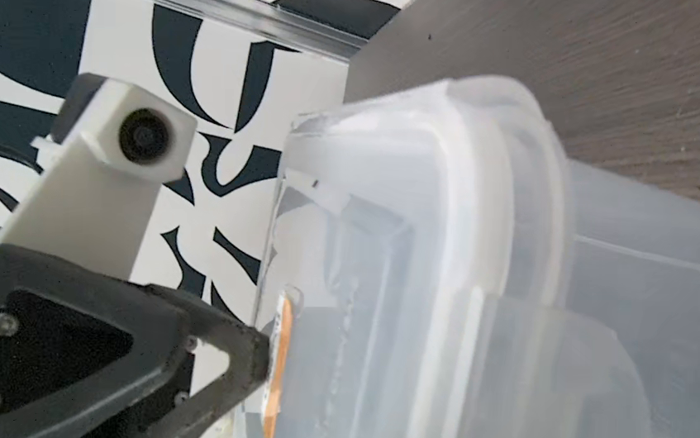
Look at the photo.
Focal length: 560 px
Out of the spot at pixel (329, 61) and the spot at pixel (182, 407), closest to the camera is the spot at pixel (182, 407).
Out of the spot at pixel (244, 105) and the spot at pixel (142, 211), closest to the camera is the spot at pixel (142, 211).
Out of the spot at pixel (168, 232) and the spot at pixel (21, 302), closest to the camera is the spot at pixel (21, 302).
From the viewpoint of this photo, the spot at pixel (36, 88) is 71.7 cm away.
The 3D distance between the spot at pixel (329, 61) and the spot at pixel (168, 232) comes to 28.4 cm.
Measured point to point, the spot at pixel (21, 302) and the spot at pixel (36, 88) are 58.9 cm apart.
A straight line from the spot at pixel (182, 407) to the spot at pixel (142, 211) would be 8.2 cm long.
